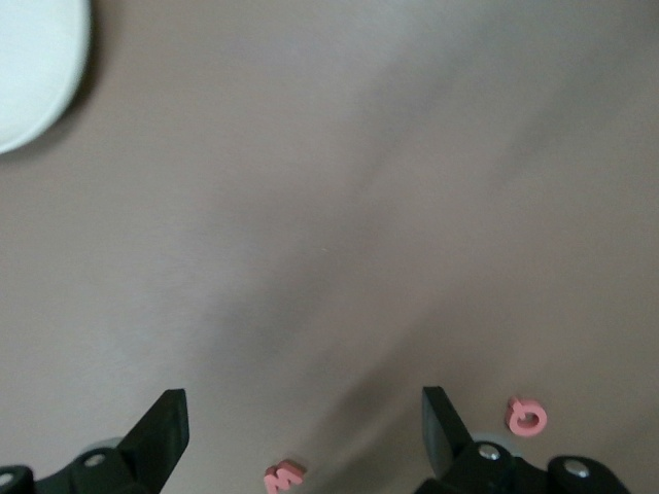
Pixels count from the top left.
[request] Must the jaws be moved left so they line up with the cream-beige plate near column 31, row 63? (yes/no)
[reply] yes
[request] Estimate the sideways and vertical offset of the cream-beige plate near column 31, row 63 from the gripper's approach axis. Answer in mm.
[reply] Move the gripper 184 millimetres to the left and 169 millimetres up.
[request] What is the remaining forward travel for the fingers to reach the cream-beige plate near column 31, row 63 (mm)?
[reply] About 116 millimetres, forward only.
